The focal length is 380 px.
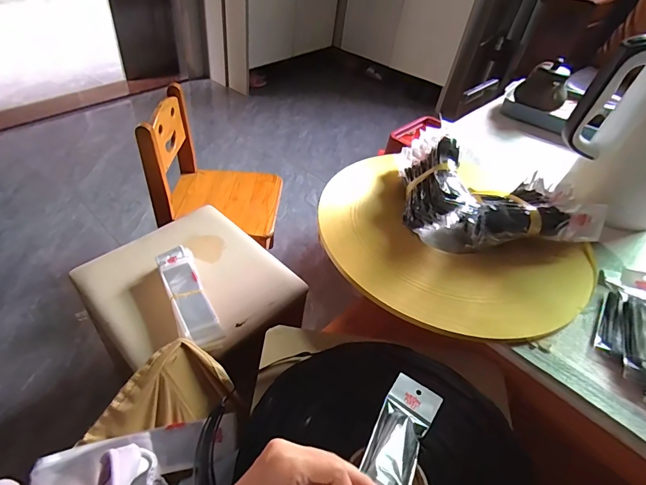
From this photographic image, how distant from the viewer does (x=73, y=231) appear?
1227mm

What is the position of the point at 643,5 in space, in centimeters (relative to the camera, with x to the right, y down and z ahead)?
(117.9, -88.2, 156.2)

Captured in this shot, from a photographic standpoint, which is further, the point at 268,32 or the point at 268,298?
the point at 268,32

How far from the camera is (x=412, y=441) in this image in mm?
386

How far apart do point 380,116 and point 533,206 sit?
169.0 centimetres

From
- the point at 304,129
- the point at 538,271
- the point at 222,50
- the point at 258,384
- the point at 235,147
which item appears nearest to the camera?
the point at 258,384

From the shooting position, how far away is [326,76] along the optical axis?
2.391 meters

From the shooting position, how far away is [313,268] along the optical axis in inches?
48.29

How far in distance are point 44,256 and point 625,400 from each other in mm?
1368

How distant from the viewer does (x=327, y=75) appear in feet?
7.844

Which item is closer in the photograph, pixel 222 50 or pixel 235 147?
pixel 235 147

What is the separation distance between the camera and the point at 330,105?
225.1 centimetres

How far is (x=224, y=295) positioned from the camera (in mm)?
670

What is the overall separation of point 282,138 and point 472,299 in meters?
1.514

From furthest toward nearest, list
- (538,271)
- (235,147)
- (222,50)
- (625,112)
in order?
(222,50)
(235,147)
(625,112)
(538,271)

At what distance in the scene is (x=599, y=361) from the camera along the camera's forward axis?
0.474 meters

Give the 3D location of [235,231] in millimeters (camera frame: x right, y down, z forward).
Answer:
(-194, -25, 828)

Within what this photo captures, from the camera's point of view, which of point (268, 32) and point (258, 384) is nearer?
point (258, 384)

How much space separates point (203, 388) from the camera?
1.539ft

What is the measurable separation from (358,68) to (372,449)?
2.465 metres

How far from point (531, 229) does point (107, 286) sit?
0.689 meters

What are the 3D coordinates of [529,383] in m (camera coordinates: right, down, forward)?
(0.276, 0.192, 0.554)

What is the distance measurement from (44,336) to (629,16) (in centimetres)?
229.8
